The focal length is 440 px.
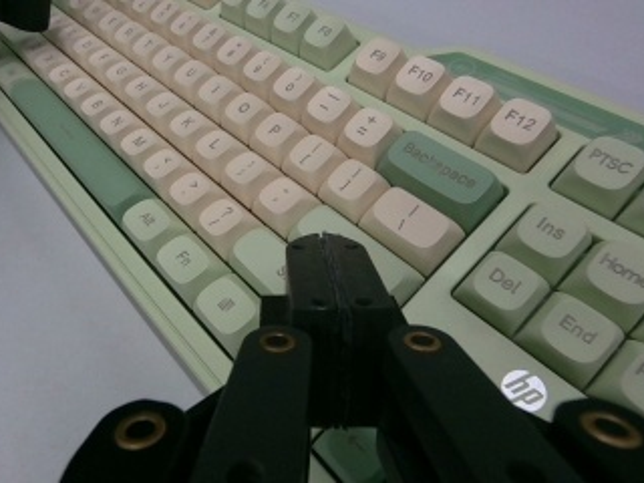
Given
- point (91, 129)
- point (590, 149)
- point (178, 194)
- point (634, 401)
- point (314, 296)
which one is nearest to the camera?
point (314, 296)

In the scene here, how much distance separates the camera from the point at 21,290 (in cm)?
17.4

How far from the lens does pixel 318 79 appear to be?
0.176 metres

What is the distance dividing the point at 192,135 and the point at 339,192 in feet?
0.215

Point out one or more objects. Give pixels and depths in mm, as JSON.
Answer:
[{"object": "keyboard", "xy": [280, 129], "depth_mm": 160}]

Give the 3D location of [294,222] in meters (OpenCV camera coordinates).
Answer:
(-0.009, -0.006, 0.140)

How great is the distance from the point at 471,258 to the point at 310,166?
59 mm

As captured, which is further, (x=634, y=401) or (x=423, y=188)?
(x=423, y=188)

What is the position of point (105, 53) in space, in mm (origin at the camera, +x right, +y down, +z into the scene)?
(-106, -93, 205)

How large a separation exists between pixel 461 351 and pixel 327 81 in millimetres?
134

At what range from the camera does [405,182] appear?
14.0 centimetres

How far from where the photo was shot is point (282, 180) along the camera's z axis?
14.9 centimetres

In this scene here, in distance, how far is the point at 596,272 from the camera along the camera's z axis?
4.52 inches

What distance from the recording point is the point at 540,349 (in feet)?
0.370

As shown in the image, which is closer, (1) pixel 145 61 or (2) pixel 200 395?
(2) pixel 200 395

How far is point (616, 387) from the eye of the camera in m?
0.105

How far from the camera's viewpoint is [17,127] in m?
0.196
